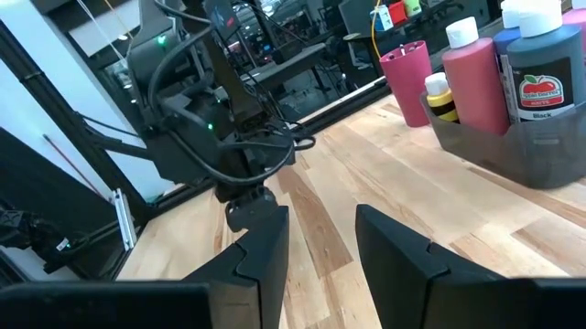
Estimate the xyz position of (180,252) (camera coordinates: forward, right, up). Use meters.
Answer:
(0.529, -0.214, -0.155)

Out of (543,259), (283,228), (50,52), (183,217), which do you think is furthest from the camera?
(50,52)

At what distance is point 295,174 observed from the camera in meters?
0.596

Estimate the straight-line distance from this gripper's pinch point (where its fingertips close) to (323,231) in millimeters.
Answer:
296

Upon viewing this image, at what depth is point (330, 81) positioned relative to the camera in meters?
3.632

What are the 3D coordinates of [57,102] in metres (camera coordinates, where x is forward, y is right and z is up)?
(0.626, -0.519, 0.136)

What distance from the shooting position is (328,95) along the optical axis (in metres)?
3.676

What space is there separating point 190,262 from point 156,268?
8.6 cm

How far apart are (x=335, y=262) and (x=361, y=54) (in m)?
3.296

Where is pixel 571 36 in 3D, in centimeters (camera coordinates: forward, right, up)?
(23.4, 21.6, 10.4)

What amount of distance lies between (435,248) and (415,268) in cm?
1.2

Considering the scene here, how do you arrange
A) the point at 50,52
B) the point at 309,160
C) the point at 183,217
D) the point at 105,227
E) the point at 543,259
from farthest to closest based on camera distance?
the point at 50,52, the point at 105,227, the point at 183,217, the point at 309,160, the point at 543,259

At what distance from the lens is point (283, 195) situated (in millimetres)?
540

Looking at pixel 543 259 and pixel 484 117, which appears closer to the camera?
pixel 543 259

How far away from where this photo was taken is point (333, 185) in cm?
48.8

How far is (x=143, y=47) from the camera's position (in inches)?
11.94

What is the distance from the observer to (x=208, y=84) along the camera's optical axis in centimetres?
30.8

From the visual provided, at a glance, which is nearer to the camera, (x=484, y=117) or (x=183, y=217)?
(x=484, y=117)

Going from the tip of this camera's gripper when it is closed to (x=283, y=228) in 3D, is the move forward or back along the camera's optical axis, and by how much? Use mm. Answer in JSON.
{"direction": "back", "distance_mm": 25}

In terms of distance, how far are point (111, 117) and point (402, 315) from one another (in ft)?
13.657

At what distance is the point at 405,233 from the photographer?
80 mm

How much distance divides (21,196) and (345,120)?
2870 mm

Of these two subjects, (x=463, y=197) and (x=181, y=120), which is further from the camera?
(x=463, y=197)

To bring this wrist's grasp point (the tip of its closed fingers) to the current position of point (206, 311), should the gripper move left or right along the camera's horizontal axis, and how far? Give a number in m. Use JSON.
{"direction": "left", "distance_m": 0.022}

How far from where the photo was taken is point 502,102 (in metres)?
0.313

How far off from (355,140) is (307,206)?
206 mm

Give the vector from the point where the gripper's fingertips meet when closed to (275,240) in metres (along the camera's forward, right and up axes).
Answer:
(-0.034, -0.017, 0.000)
